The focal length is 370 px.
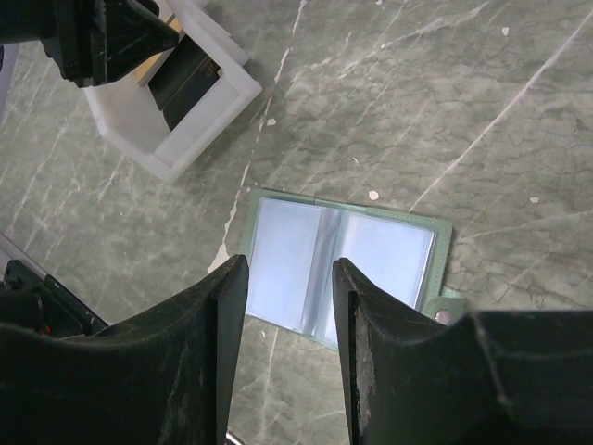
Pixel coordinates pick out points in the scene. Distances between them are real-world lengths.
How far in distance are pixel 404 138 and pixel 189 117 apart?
6.66 inches

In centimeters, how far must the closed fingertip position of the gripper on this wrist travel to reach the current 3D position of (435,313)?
12.1

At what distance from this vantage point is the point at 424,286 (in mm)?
233

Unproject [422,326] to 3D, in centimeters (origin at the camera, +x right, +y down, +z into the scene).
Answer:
(2.4, 2.2, 7.4)

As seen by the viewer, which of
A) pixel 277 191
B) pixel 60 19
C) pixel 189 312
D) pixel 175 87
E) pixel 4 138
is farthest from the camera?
pixel 4 138

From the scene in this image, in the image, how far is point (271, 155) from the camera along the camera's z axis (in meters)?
0.305

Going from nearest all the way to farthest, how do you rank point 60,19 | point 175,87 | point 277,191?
1. point 60,19
2. point 277,191
3. point 175,87

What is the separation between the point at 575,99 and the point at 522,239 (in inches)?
3.33

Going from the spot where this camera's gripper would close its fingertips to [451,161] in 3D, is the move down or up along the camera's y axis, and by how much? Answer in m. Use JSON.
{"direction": "up", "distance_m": 0.054}

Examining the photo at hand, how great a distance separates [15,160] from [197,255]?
40.1cm

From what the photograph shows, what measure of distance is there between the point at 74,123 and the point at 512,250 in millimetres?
504

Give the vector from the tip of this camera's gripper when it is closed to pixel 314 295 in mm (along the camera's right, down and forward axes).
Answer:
(11, 38, 118)

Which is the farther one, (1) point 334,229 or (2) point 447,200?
(1) point 334,229

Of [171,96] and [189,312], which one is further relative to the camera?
[171,96]

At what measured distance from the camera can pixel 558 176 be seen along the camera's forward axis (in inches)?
8.10

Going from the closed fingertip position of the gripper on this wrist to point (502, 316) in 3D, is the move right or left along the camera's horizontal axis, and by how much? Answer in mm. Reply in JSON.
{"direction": "right", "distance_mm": 22}

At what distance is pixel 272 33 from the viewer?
0.316 m

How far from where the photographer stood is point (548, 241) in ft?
0.674

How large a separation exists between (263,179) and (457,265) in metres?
0.164

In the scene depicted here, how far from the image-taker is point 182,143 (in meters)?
0.301

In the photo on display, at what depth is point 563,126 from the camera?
0.678ft

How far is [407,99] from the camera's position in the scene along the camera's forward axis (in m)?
0.252

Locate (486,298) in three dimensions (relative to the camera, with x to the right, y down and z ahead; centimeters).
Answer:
(11.1, 4.7, 21.8)

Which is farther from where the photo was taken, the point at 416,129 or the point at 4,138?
the point at 4,138

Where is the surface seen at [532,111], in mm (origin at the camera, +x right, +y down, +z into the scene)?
(136, -64, 215)

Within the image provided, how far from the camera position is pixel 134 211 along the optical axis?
38.6 centimetres

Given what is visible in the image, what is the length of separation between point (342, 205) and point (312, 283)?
0.201 feet
